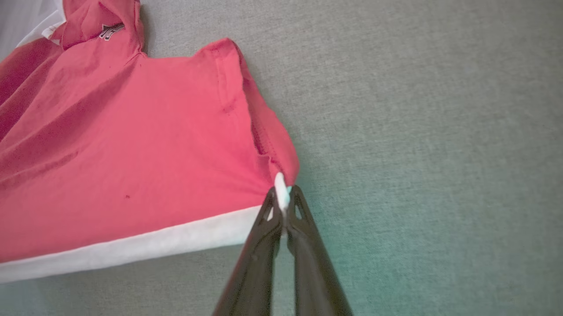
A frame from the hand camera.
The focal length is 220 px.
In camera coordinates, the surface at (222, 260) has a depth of 163 mm.
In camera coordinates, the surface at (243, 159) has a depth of 158 mm.
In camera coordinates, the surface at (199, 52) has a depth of 183 mm.
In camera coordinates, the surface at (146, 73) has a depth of 194 mm.
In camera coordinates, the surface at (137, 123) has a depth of 187 mm.
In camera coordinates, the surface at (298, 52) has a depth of 169 mm.
